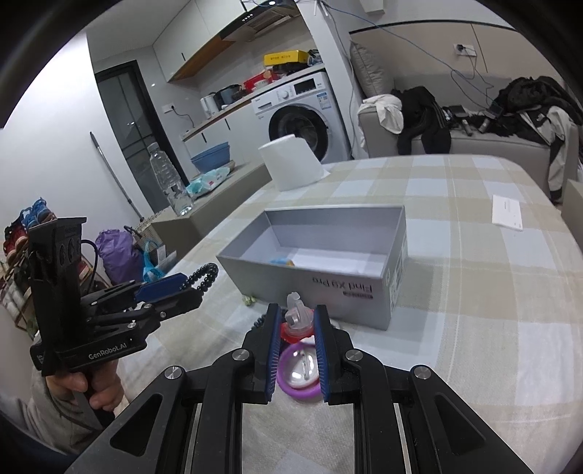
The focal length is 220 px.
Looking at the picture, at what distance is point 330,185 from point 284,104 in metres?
1.168

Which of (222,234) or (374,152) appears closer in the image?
(222,234)

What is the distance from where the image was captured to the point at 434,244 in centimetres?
22.6

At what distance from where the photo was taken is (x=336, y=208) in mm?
235

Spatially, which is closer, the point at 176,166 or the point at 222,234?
the point at 222,234

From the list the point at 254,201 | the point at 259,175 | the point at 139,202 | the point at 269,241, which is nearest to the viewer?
the point at 269,241

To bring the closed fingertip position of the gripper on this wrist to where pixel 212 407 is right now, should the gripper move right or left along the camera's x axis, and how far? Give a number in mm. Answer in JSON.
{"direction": "left", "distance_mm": 25}

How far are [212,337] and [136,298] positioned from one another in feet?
0.314

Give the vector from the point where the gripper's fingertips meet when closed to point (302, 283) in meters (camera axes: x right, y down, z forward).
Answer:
(0.003, -0.012, 0.054)

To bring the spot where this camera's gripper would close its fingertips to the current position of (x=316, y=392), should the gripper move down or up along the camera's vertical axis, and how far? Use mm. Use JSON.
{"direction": "down", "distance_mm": 65}

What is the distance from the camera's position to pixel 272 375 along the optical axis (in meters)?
0.073

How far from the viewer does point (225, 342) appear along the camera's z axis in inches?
8.58

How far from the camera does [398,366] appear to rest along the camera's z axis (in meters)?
0.142

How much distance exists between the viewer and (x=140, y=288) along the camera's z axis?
0.183 metres

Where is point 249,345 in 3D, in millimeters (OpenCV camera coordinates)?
(-20, 38, 85)

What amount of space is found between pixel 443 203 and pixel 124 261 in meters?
1.423

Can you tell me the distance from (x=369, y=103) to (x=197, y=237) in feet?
3.536

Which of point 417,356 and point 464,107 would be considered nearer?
point 417,356

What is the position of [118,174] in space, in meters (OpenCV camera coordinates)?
(-1.226, -0.533, 1.097)

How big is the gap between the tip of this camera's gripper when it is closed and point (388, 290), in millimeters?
69

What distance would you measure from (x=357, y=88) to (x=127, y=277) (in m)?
1.802

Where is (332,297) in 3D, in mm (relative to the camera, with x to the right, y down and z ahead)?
(28, 35, 175)

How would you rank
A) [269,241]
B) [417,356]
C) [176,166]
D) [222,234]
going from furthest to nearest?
[176,166]
[222,234]
[269,241]
[417,356]

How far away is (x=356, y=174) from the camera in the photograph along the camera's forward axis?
1.533 feet

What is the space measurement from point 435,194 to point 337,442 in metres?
0.352

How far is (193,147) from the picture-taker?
2029mm

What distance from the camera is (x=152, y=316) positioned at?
0.137 m
